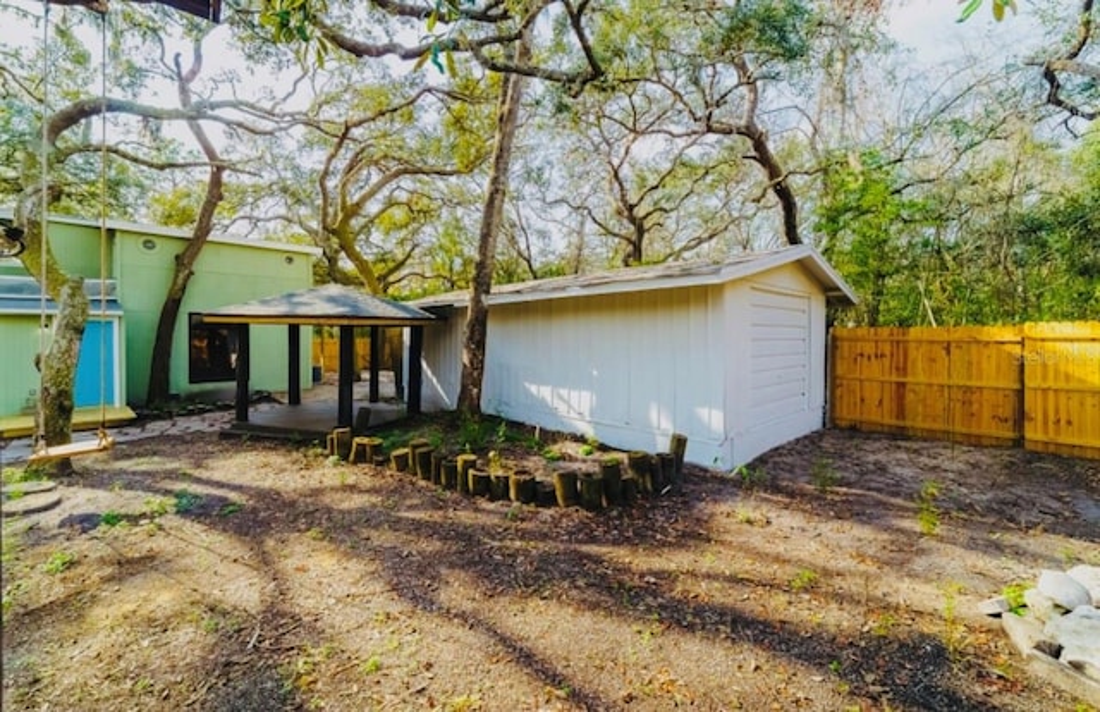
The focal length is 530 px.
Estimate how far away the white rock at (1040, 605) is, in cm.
326.8
